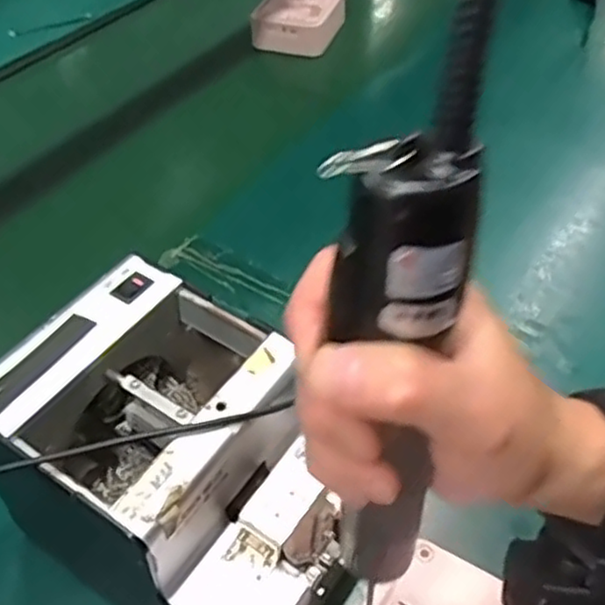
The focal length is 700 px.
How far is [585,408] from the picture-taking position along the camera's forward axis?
0.270 metres

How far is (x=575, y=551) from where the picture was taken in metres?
0.286

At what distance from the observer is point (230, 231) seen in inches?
36.19

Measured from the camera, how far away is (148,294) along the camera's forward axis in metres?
0.379

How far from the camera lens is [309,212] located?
87.5cm

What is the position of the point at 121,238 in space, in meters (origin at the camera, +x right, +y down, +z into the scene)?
(-0.300, -0.107, 1.159)

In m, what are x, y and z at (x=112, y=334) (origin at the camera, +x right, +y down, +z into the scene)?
(-0.098, 0.016, 0.360)

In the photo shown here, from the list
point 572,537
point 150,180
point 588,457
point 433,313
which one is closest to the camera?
point 433,313

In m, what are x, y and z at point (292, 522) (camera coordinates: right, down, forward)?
(-0.005, 0.107, 0.343)

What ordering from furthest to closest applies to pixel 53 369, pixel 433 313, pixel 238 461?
pixel 238 461, pixel 53 369, pixel 433 313

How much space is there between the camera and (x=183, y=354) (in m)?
0.416

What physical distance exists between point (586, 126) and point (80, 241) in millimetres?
791

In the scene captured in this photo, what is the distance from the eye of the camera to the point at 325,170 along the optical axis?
198mm

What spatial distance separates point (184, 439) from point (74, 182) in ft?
2.896

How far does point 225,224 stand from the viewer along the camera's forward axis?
3.013ft

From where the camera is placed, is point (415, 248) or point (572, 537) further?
point (572, 537)

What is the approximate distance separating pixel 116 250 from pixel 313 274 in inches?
38.63

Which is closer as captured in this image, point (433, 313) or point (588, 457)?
point (433, 313)

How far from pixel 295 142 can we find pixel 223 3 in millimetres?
566

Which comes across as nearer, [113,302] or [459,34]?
[459,34]

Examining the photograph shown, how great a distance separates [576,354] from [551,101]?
530 millimetres

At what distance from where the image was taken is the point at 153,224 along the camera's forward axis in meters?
1.156

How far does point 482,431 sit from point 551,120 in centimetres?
84.0
